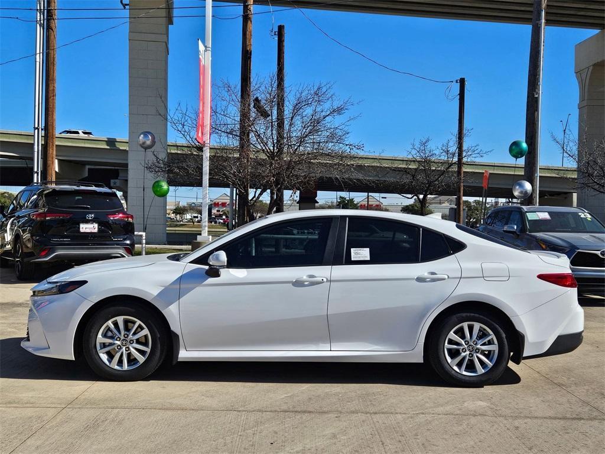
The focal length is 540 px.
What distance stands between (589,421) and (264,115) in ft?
36.6

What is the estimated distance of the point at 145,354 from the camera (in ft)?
15.7

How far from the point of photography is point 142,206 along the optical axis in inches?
928

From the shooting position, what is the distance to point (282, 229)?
16.4 ft

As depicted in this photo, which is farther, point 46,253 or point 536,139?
point 536,139

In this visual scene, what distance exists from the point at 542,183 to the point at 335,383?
4964cm

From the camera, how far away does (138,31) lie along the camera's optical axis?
22.9 metres

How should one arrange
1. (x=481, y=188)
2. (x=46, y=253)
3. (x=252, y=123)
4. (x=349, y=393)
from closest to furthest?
(x=349, y=393)
(x=46, y=253)
(x=252, y=123)
(x=481, y=188)

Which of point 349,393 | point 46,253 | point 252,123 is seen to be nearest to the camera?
point 349,393

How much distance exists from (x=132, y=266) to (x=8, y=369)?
1666mm

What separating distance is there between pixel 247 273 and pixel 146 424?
59.1 inches

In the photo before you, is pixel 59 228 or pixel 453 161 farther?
pixel 453 161

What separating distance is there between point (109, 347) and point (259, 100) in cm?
1031

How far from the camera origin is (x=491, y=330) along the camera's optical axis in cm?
480

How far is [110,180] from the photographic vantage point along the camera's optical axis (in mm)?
53062

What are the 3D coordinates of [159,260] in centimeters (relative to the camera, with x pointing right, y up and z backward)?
(-139, -32, -521)

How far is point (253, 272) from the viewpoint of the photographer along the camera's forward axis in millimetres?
4805

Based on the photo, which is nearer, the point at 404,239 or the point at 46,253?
the point at 404,239

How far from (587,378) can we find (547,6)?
2729cm

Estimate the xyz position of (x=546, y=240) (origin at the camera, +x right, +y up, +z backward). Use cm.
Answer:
(449, -25, -984)

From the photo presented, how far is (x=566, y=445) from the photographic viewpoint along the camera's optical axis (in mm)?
3705

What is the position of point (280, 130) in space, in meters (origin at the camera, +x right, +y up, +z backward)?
(-0.56, 2.48, -13.87)

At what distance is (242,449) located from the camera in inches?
140
